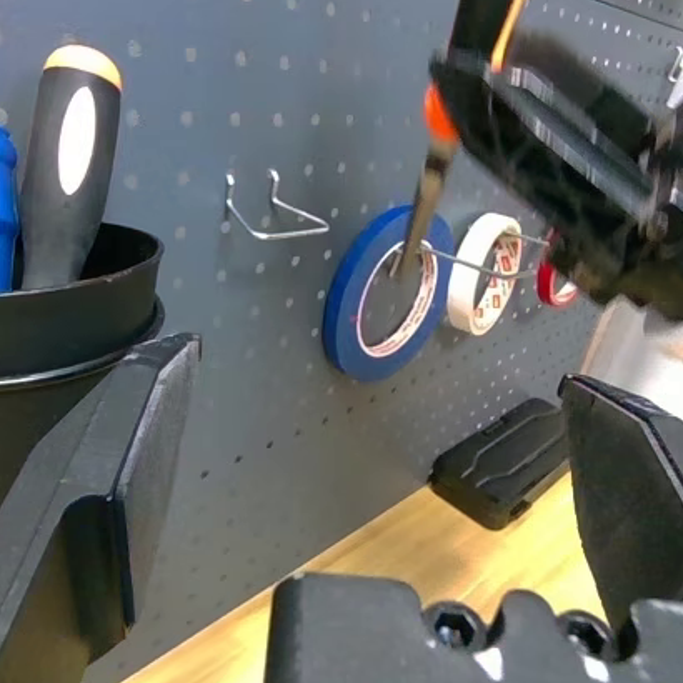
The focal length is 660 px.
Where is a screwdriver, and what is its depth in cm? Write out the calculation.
Pixel: (77, 100)
Opposite edges: (27, 162), (109, 176)
Apparent span = √((109 - 27)² + (176 - 162)²) = 83 px
Real span ≈ 2.3 cm
Distance from the camera = focal length · real span / apparent span = 660 · 2.3 / 83 = 18.3 cm
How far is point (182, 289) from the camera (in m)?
0.299
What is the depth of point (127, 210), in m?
0.266
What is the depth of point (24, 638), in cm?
6.9
